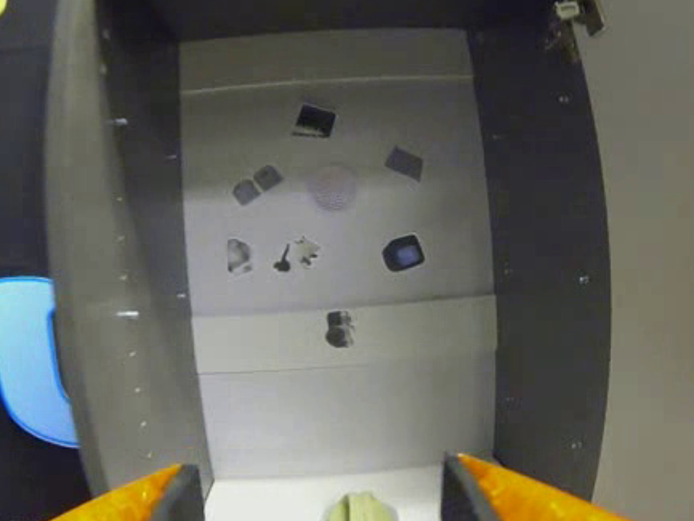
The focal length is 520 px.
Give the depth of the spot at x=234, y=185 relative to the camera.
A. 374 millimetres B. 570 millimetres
B
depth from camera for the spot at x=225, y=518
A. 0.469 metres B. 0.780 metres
A
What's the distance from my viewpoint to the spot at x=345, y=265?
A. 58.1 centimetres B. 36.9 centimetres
A
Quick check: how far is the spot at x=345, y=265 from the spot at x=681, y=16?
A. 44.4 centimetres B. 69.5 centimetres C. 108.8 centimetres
A
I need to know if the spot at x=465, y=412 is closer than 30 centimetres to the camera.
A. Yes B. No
B
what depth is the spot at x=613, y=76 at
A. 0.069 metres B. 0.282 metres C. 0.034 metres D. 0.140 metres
B
